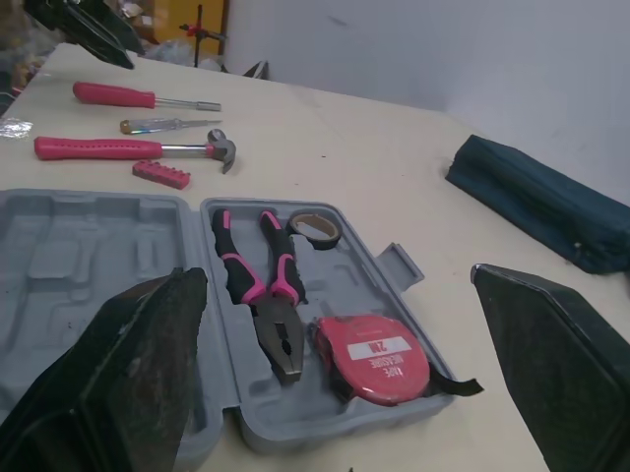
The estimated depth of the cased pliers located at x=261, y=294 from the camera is 24 centimeters.
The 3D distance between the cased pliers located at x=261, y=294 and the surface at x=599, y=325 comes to 19 centimeters.
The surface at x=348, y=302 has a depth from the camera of 26 centimeters.
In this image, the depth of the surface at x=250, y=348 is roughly 20 centimeters.
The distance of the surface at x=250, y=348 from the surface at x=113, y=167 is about 24 centimeters.
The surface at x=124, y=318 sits 7 centimeters from the camera.
